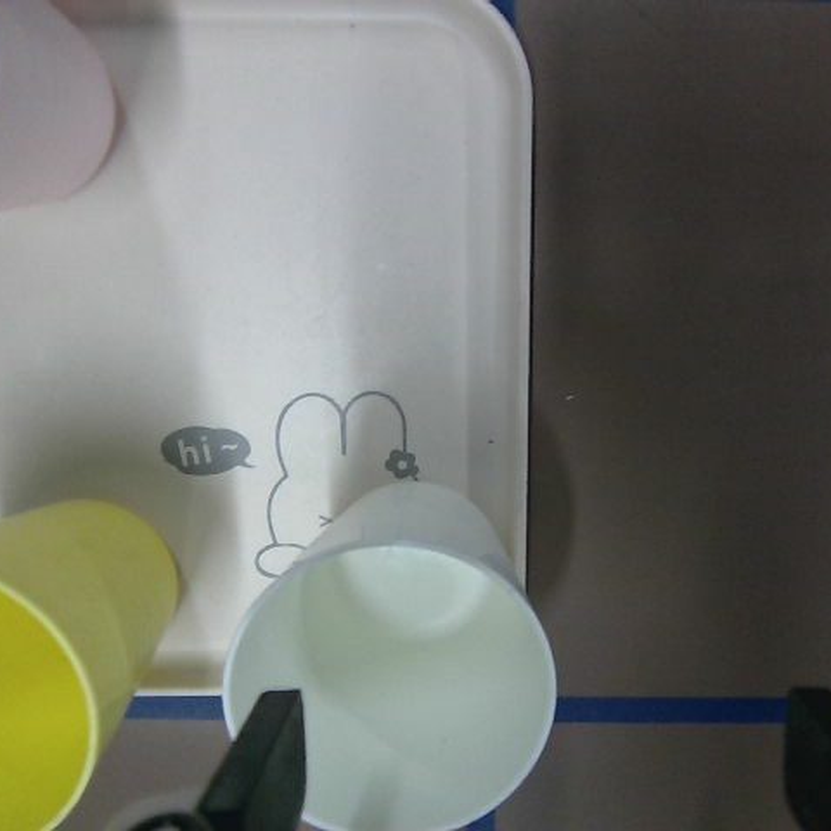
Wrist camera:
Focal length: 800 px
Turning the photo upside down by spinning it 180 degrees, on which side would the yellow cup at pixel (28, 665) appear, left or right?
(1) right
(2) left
1
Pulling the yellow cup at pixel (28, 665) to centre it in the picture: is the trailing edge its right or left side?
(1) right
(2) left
2
